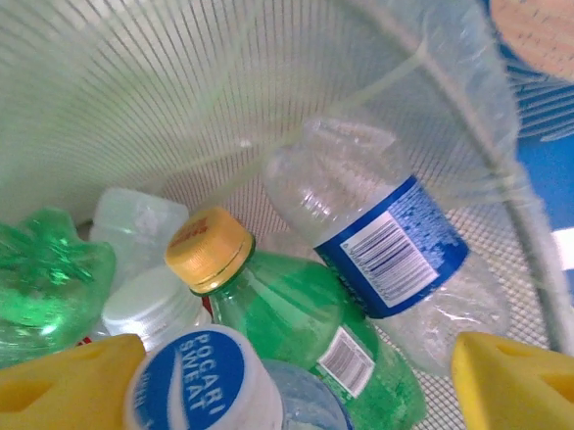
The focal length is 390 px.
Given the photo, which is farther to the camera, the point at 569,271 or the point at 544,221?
the point at 569,271

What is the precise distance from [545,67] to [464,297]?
239 millimetres

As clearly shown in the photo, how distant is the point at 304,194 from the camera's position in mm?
169

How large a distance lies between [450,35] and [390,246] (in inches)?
3.57

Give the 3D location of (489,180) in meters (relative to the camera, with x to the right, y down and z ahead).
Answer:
(0.100, -0.017, 0.188)

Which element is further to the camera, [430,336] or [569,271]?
[569,271]

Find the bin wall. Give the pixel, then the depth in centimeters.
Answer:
[174, 93], 15.5 centimeters

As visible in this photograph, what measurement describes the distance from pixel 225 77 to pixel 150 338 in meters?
0.112

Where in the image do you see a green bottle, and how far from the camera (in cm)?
[302, 313], 15.3 cm

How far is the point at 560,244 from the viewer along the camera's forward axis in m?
0.515

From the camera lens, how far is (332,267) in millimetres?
170

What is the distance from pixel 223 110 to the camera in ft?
0.583

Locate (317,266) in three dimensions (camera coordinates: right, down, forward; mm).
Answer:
(14, 23, 171)

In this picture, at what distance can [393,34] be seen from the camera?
150 millimetres

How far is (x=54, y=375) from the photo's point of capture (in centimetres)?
7.2

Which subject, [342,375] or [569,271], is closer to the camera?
[342,375]

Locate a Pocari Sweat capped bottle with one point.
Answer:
[189,382]

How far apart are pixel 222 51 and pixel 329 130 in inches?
2.39

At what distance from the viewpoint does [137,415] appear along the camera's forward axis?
70 mm

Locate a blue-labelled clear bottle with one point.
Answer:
(390, 240)

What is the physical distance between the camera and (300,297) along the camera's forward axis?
155 millimetres
